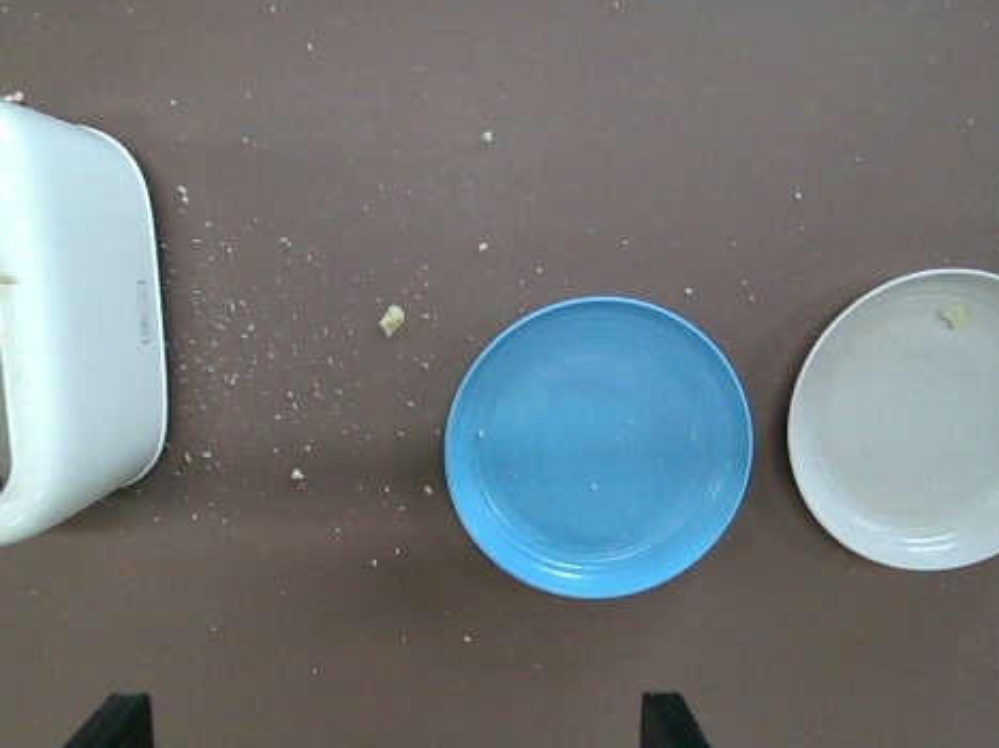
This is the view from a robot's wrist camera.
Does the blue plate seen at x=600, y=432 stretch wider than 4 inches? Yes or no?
Yes.
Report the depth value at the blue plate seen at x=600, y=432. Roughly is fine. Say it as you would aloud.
Twenty-two inches.
